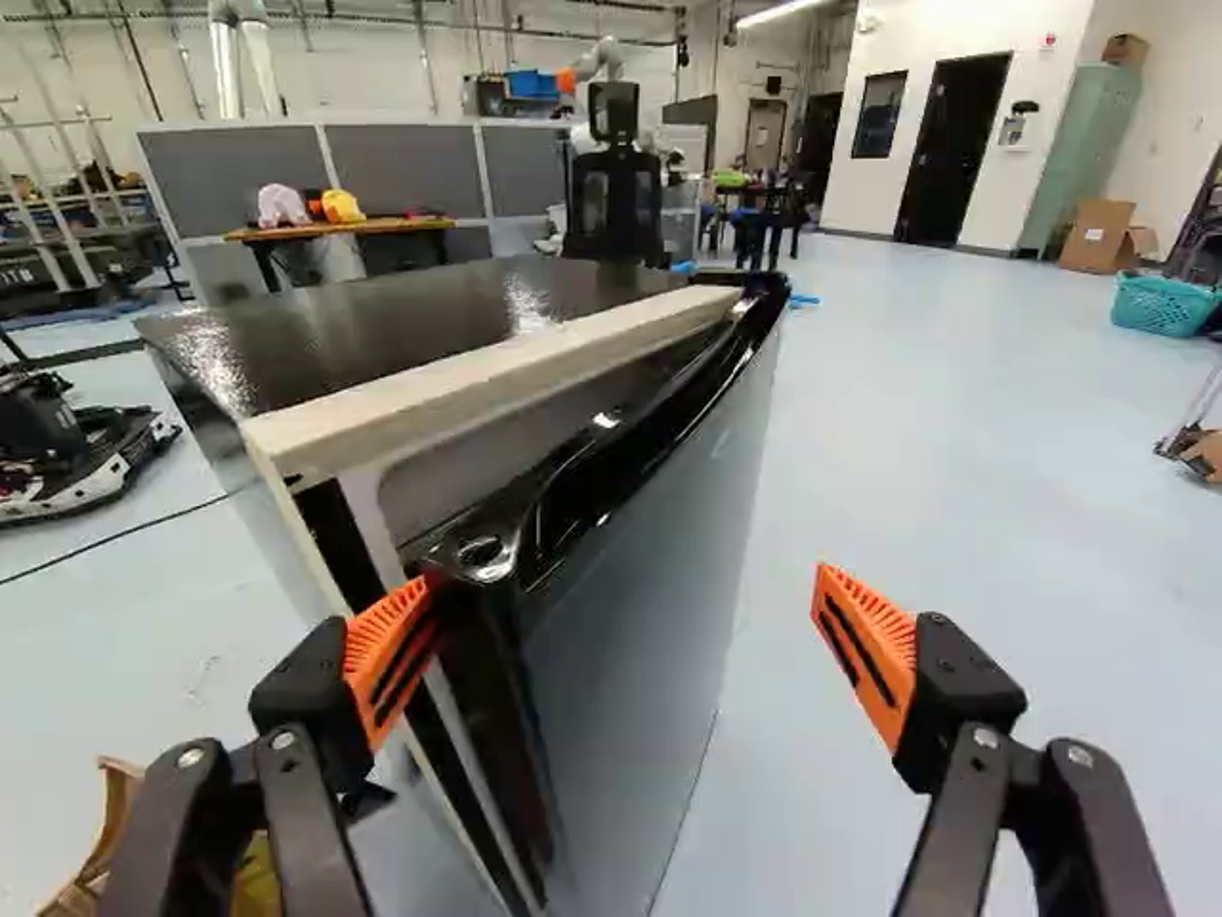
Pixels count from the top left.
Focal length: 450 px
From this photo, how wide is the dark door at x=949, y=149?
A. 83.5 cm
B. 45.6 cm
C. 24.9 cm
A

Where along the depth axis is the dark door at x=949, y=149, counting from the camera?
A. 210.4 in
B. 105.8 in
A

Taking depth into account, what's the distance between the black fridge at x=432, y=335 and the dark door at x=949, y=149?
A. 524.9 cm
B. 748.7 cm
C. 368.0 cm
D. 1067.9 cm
B

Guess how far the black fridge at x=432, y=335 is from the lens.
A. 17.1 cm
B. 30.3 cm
B

